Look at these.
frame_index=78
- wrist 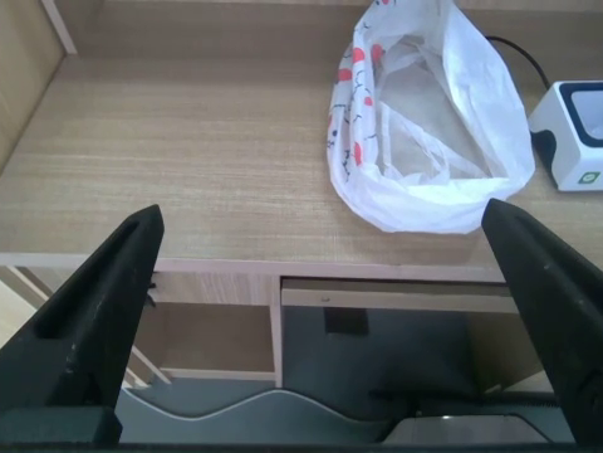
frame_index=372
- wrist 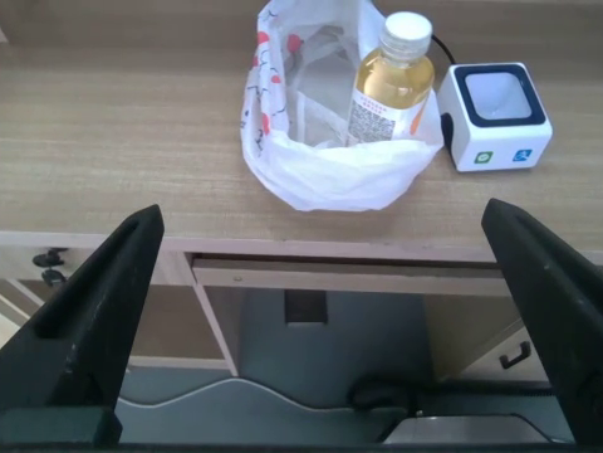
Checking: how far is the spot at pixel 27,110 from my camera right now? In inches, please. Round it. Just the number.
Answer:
20
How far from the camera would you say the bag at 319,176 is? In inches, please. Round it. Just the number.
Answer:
15
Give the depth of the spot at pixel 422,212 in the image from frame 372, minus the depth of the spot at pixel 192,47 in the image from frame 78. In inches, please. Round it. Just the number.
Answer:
-5
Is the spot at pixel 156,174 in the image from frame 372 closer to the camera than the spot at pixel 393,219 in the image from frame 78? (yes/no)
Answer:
no
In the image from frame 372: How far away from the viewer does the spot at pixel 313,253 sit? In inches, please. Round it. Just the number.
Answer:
17
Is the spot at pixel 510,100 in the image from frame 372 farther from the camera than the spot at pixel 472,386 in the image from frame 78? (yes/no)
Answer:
no
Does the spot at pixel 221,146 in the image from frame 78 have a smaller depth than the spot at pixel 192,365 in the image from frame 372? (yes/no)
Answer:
yes
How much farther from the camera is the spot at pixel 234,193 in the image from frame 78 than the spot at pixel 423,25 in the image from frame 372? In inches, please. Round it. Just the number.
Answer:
4
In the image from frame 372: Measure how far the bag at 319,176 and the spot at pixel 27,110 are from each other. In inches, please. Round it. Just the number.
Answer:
16
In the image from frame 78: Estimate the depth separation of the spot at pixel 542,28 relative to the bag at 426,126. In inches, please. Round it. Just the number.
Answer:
6
